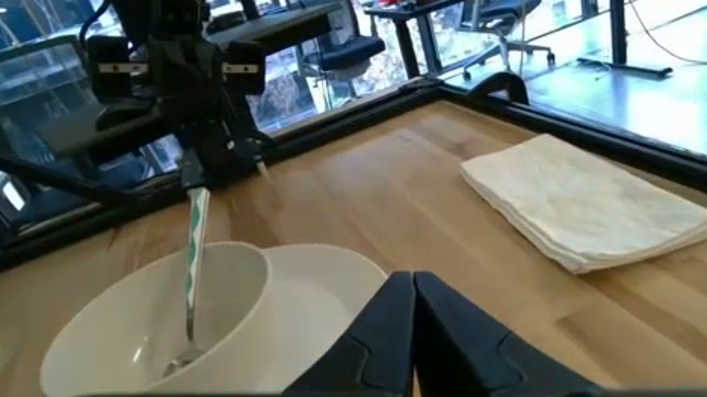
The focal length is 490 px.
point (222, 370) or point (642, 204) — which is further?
point (642, 204)

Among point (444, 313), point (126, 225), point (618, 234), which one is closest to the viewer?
point (444, 313)

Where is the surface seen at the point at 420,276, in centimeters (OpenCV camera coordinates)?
(1.4, 1.6, 10.2)

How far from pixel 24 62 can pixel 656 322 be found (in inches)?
153.96

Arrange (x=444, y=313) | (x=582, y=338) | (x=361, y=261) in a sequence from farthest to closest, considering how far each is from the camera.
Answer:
(x=361, y=261), (x=582, y=338), (x=444, y=313)

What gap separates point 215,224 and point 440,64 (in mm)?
3448

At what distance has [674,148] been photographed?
42.7 cm

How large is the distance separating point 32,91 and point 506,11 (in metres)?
3.325

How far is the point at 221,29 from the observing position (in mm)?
1638

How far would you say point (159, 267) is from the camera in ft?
1.282

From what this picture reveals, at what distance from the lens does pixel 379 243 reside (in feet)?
1.548

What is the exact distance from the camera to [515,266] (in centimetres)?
38.3

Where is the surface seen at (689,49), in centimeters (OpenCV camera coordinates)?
(208.7, -92.9, 298.9)

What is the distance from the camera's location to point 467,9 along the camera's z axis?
3.705 metres

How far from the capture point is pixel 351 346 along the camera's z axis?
0.231 feet

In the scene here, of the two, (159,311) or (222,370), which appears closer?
(222,370)

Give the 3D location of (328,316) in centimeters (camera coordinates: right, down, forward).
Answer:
(-2.0, 9.5, 39.5)

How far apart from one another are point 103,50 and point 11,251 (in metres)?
0.370

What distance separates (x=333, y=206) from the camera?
57.3cm

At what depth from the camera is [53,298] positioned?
22.62 inches

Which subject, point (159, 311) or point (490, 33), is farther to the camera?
point (490, 33)

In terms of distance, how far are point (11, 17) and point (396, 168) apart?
12.996 feet

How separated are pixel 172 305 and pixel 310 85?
330.7cm
